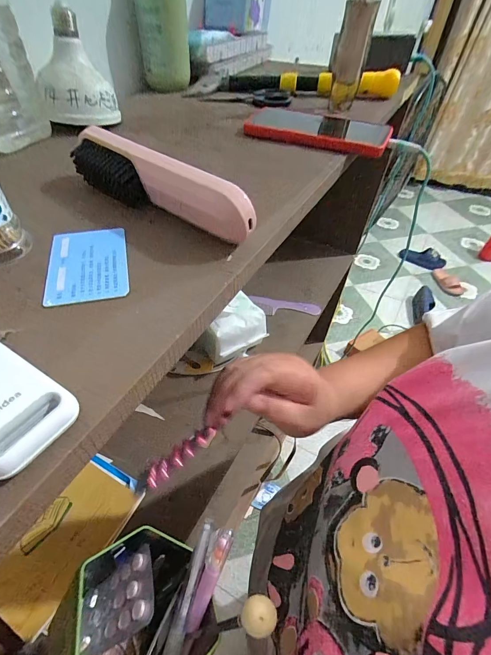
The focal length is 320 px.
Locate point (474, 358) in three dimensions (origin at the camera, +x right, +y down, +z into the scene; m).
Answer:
(0.142, 0.023, 0.212)

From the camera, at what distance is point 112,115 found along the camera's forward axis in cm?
43.2

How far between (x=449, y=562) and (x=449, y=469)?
1.80 inches

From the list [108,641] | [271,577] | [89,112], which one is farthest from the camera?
[89,112]

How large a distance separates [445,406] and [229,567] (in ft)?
3.755

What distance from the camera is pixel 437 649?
12.1 centimetres

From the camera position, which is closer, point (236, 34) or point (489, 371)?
point (489, 371)

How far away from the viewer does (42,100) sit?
39.5 centimetres

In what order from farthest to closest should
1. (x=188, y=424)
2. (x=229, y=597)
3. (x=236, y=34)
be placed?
(x=229, y=597) → (x=236, y=34) → (x=188, y=424)

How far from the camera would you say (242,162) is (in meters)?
0.445

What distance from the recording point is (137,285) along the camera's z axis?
21.7 cm

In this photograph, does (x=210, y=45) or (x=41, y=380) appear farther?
(x=210, y=45)

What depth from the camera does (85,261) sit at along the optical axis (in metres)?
0.230

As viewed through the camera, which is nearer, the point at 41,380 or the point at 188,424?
the point at 41,380

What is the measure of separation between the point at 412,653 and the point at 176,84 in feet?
2.347

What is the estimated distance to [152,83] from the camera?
57.5 centimetres

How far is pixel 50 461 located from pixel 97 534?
0.343 metres

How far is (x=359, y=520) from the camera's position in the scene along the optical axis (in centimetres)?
18.7

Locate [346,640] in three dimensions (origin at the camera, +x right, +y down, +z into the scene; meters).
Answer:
(0.053, 0.165, 0.148)

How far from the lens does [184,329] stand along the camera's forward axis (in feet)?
0.624

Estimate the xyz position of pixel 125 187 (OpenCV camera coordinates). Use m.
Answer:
(-0.103, -0.113, 0.282)

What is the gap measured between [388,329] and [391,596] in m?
1.874

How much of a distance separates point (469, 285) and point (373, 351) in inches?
92.26
